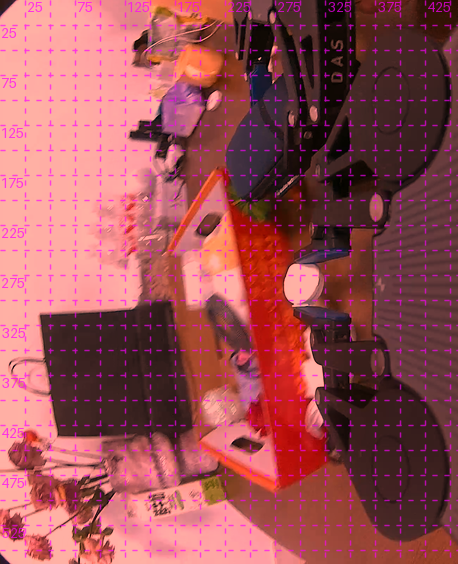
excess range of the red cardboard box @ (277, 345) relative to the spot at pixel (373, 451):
17.2 cm.
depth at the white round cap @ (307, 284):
15.1 cm.
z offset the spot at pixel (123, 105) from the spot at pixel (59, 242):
17.8 cm.
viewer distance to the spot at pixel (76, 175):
60.7 cm.
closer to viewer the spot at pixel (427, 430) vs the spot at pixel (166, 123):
The spot at pixel (427, 430).
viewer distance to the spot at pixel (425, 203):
4.2 cm.
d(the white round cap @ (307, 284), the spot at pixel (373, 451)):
10.8 cm.
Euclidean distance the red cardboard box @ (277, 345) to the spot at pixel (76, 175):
72.3 cm.
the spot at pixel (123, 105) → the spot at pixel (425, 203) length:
103.7 cm.
